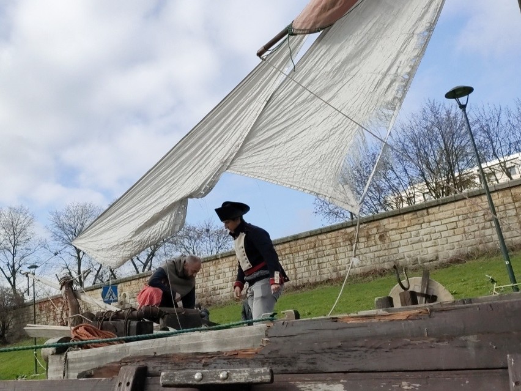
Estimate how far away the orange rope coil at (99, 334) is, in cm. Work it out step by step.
Opposite edges: (72, 339), (115, 334)
Actual size ~ 32.4 cm
Apparent size = sqrt((115 - 72)**2 + (339 - 334)**2) = 43 px
Focal length ~ 510 px
Distance = focal length * actual size / apparent size = 510 * 32.4 / 43 = 384.3 cm
